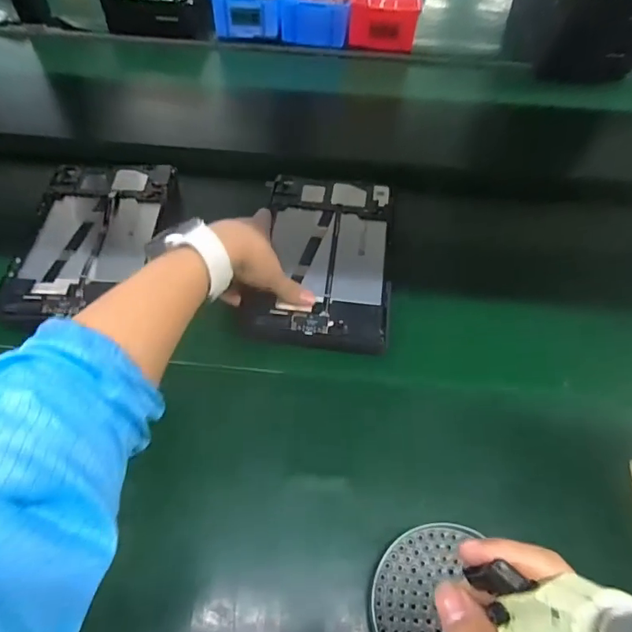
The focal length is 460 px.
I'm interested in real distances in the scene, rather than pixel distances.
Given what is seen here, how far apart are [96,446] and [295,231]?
0.35 m

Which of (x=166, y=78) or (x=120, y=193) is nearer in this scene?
(x=120, y=193)

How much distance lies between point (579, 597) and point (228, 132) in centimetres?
105.7

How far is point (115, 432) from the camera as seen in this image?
10.03 inches

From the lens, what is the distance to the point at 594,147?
95.1 cm

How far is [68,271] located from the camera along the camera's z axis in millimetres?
492

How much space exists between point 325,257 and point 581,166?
759 millimetres

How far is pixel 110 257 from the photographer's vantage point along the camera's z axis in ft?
1.67

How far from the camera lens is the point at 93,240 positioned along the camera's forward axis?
521 mm

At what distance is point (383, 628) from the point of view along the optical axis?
31.5 cm

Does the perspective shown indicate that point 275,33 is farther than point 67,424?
Yes

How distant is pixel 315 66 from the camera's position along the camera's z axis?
0.88 m

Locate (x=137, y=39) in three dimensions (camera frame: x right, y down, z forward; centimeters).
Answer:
(-32.1, -49.3, 84.2)

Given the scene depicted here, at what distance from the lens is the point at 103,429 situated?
0.25 metres

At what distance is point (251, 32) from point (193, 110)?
221mm

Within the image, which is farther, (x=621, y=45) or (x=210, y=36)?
(x=210, y=36)

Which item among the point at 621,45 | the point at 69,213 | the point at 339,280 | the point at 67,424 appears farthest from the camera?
the point at 621,45

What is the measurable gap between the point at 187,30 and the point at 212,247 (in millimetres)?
667

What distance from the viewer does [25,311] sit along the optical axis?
455 millimetres

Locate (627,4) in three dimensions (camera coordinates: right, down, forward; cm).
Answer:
(44.4, -44.3, 68.7)

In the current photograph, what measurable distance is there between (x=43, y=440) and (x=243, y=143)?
0.97 meters

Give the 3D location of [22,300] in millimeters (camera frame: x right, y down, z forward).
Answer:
(-298, -15, 460)

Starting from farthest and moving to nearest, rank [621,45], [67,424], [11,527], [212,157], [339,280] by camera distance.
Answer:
[212,157], [621,45], [339,280], [67,424], [11,527]
